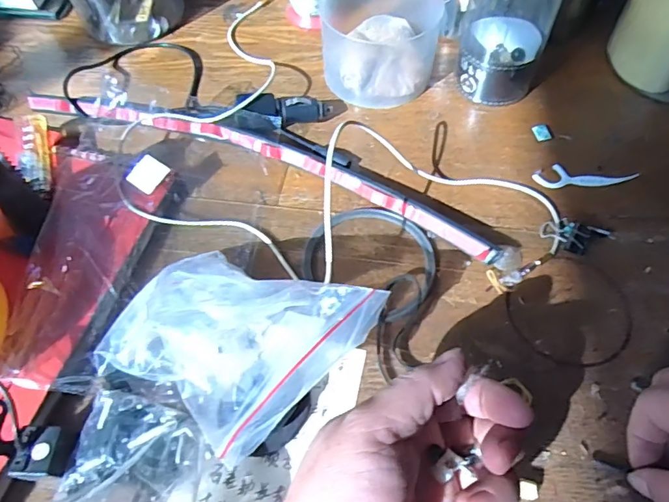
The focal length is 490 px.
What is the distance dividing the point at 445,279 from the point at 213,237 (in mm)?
161

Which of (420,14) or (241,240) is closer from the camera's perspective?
(241,240)

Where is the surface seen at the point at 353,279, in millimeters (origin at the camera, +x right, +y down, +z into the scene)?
(12, 19, 316)

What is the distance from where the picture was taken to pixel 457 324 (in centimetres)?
29.7

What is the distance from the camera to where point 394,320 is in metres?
0.30

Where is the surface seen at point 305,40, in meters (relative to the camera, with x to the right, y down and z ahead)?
(-0.027, -0.198, 0.456)

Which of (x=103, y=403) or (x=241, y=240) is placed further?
(x=241, y=240)

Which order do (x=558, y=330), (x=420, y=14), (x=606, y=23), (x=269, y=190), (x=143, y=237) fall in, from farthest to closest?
(x=606, y=23) → (x=420, y=14) → (x=269, y=190) → (x=143, y=237) → (x=558, y=330)

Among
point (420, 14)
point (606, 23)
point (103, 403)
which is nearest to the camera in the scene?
point (103, 403)

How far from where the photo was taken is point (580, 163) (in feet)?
1.20

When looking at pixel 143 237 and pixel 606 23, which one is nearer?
pixel 143 237

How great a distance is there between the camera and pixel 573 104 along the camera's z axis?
0.40 meters

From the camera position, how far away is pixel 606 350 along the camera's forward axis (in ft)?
0.94

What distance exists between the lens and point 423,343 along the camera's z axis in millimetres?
292

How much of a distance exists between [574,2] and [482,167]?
0.585 feet

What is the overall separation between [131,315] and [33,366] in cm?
6.5

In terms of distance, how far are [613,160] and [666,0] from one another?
4.63 inches

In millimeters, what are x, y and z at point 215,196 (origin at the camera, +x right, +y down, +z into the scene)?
(-87, -40, 357)

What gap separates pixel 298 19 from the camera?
0.46m

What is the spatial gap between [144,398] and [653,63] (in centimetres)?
43.7

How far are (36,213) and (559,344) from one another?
33.9 cm

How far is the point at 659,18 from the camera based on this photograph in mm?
361

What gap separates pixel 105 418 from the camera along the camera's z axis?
0.26m
